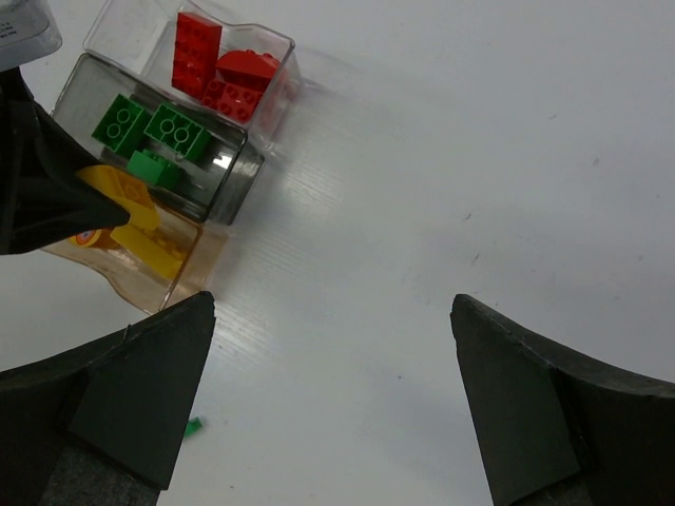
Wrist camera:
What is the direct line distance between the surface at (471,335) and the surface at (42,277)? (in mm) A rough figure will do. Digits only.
432
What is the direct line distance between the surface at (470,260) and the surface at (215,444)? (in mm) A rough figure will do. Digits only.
283
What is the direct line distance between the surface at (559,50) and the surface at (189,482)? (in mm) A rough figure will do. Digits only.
513
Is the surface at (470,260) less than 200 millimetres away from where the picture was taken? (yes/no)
No
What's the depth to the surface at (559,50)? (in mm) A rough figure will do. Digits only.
364
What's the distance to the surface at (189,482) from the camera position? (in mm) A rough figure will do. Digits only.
376
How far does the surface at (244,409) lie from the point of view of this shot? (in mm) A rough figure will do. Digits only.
374
